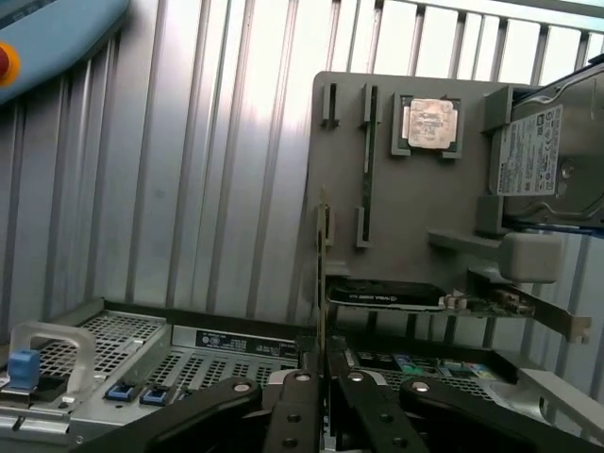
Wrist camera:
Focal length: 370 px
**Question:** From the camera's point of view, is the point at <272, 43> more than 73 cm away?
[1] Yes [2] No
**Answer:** [2] No

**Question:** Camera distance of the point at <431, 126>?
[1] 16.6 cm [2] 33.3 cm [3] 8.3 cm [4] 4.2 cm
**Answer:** [2] 33.3 cm

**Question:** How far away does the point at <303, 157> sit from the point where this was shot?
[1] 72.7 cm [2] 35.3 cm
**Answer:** [2] 35.3 cm

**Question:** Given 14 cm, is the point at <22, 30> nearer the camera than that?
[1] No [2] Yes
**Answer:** [1] No

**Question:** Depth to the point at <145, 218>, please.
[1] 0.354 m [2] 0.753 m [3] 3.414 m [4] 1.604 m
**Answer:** [1] 0.354 m

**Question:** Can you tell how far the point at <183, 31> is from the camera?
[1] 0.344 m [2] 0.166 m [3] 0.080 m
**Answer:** [1] 0.344 m

